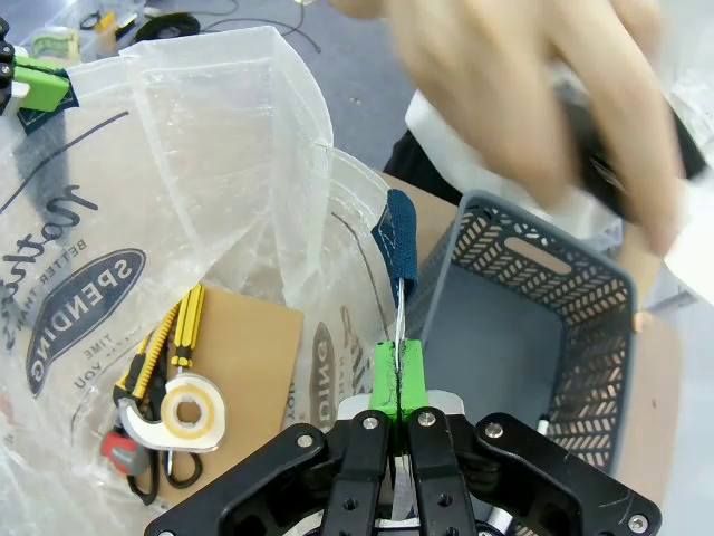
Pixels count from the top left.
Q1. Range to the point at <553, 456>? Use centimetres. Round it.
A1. Approximately 9 centimetres.

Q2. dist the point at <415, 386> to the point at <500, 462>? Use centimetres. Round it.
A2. My estimate is 4 centimetres.

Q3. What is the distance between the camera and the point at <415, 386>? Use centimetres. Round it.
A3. 12 centimetres from the camera.

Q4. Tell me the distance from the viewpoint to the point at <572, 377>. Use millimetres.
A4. It's about 487 millimetres away.

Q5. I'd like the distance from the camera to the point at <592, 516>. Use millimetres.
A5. Estimated at 69 millimetres.

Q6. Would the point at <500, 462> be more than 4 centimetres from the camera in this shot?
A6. yes

